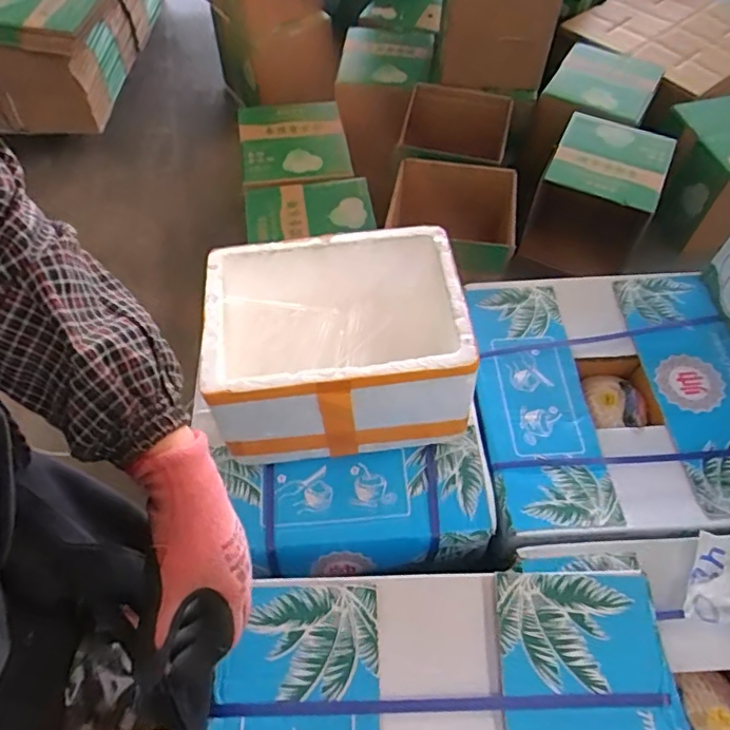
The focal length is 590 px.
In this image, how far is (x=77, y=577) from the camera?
352 mm

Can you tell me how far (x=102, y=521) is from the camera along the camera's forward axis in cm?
46.8

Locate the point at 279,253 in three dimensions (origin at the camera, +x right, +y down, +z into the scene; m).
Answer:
(-0.126, -0.163, 0.861)

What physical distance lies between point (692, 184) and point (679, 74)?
404 mm

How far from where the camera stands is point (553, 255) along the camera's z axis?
163.6 cm

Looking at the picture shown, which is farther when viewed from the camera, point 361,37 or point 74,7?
point 361,37

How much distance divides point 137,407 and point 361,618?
35.2cm

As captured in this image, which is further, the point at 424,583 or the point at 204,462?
the point at 424,583

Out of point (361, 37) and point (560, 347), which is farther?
point (361, 37)

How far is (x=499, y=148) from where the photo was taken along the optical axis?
5.012 ft

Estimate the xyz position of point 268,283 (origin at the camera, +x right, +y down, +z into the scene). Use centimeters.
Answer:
(-14.5, -12.3, 88.5)

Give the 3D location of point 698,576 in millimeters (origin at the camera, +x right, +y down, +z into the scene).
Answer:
(435, 275, 767)

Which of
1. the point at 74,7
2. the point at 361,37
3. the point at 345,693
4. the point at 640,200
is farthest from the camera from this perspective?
the point at 361,37

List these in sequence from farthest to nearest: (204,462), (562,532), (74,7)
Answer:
(74,7) → (562,532) → (204,462)

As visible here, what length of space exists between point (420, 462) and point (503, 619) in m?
0.316

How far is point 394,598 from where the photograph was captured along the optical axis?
1.971 ft

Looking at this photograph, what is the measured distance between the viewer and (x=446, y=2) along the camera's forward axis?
1.556 metres

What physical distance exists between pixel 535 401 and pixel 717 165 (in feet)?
3.345

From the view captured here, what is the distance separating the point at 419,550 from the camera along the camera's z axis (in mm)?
822

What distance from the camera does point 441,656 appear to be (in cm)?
57.9

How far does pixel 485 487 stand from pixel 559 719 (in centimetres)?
34.7

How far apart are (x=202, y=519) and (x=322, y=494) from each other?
511mm

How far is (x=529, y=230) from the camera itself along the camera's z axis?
1603 millimetres
